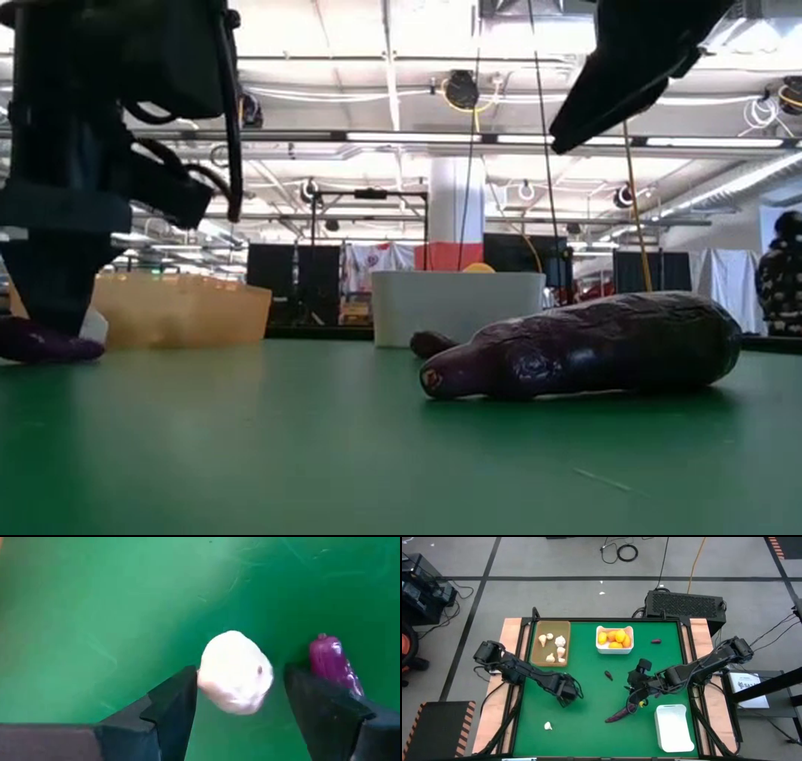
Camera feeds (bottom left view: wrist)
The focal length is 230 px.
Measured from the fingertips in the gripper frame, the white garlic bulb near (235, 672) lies zero centimetres left, one centimetre up and one centimetre back.
